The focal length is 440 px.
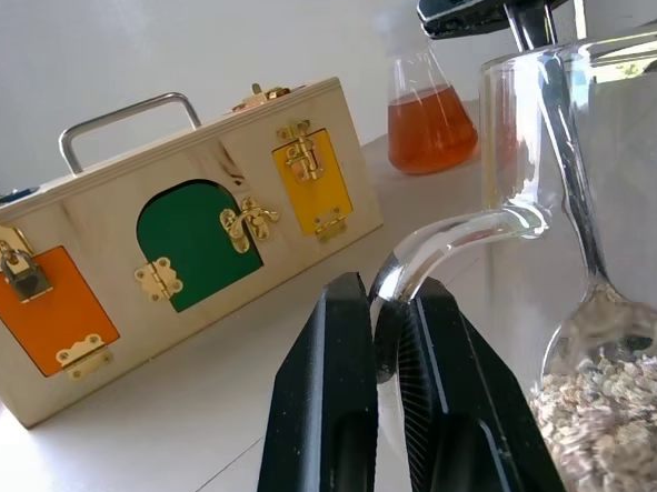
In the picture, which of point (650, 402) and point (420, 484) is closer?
point (420, 484)

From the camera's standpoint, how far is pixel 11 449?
25.6 centimetres

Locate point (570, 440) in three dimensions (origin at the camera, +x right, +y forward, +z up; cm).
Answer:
(6.7, 12.0, -5.4)

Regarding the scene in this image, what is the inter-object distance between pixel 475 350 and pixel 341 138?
0.27m

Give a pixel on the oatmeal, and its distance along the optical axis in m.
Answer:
(614, 427), 0.120 m

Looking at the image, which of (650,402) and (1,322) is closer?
(650,402)

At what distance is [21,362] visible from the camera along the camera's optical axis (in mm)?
253

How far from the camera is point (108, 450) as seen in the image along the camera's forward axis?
0.750 feet

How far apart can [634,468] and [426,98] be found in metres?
0.35

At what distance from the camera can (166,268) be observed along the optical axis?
0.28 m

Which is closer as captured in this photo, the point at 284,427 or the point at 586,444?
the point at 284,427

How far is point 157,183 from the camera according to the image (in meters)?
0.27

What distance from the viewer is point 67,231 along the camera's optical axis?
25.1 cm

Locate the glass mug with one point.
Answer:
(580, 259)

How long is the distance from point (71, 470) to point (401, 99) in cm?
37.7

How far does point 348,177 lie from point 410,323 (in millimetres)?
266

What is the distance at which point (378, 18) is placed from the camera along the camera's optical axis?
39.1 centimetres

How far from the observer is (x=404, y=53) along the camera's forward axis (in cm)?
40.7

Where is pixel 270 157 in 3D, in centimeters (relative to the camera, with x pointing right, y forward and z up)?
(-3.9, 29.9, 6.0)
